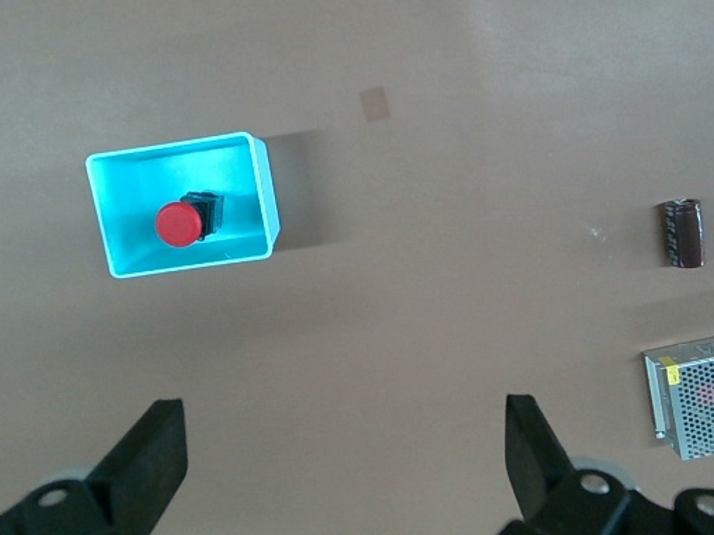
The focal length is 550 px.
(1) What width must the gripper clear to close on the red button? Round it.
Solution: Approx. 0.04 meters.
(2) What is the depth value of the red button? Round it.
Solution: Approx. 0.45 meters.
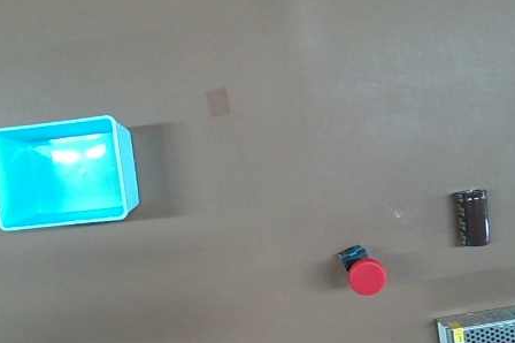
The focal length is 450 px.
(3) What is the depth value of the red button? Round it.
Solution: Approx. 0.46 meters.
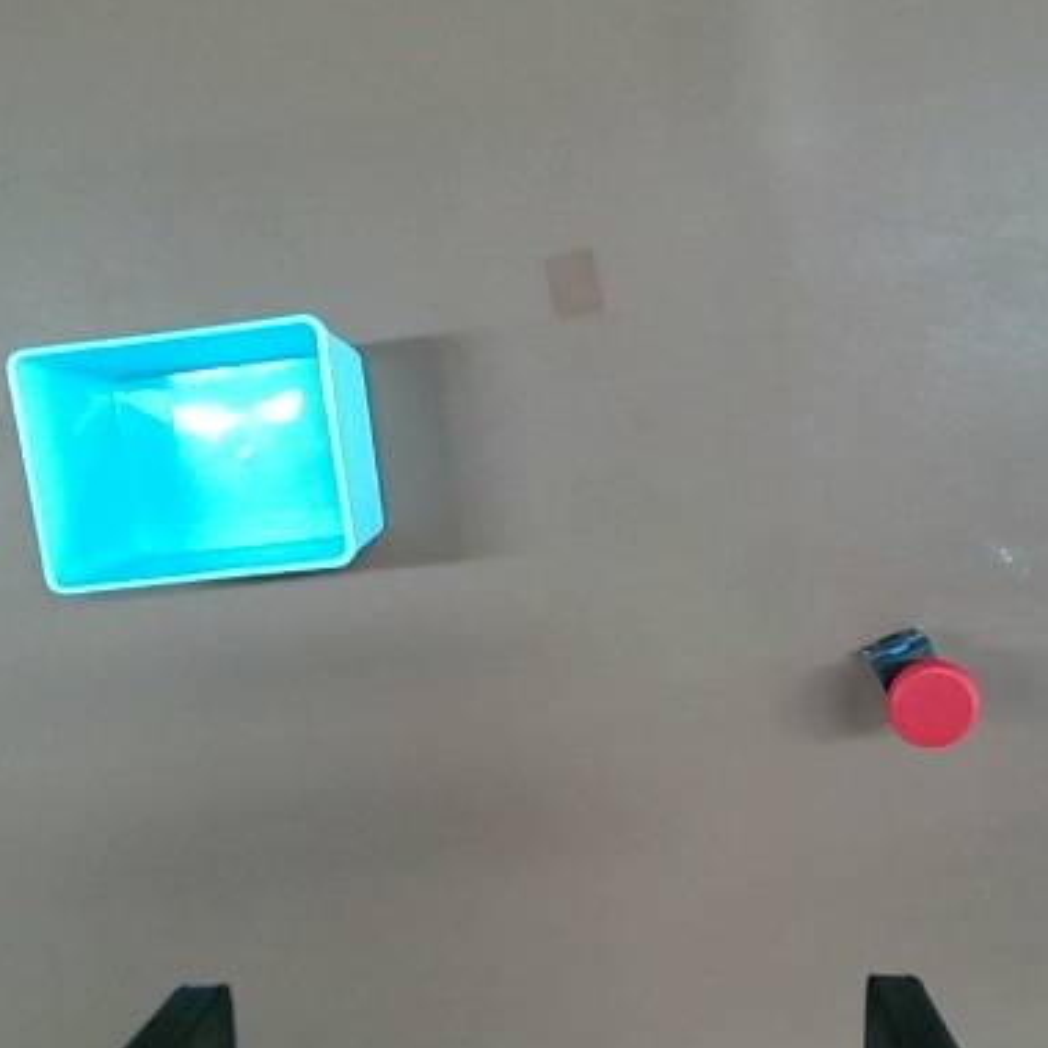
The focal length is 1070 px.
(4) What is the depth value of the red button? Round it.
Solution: Approx. 0.45 meters.
